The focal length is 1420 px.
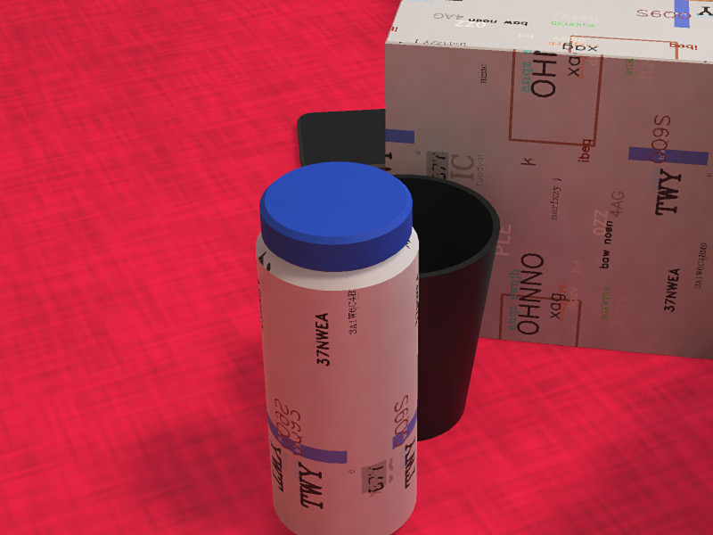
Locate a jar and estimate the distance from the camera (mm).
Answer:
(340, 348), 519 mm

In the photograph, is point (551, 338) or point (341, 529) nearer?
point (341, 529)

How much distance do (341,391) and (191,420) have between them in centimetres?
14.2

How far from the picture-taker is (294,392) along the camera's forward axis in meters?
0.538

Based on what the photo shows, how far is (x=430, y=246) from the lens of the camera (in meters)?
0.648

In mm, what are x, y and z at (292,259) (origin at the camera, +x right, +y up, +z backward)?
(-23, 3, -505)

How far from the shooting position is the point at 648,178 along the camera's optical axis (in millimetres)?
632

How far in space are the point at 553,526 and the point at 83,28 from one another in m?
0.566

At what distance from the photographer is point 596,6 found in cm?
64.3

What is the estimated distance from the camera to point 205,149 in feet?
2.814

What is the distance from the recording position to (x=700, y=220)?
2.096 ft

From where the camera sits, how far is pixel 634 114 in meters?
0.615

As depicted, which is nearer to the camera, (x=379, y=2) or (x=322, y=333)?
(x=322, y=333)

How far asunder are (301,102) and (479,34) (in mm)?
297

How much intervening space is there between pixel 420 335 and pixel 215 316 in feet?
0.519

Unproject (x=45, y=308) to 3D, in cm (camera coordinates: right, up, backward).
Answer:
(-15.9, -2.1, -72.5)

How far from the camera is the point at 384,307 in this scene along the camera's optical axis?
515mm

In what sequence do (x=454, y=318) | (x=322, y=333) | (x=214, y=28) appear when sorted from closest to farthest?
(x=322, y=333) < (x=454, y=318) < (x=214, y=28)
